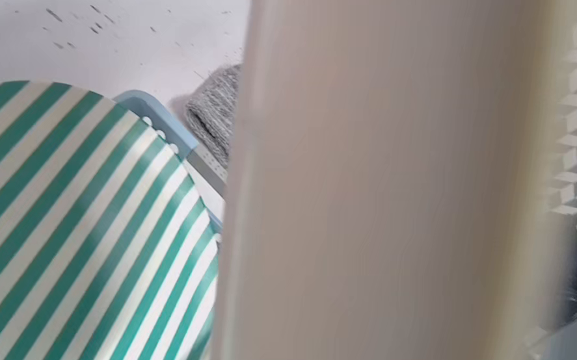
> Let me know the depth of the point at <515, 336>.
2.7 in
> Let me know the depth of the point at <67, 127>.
10.1 in
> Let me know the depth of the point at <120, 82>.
17.5 in
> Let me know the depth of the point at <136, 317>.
10.5 in
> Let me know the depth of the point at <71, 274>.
9.5 in
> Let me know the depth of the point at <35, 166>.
9.3 in
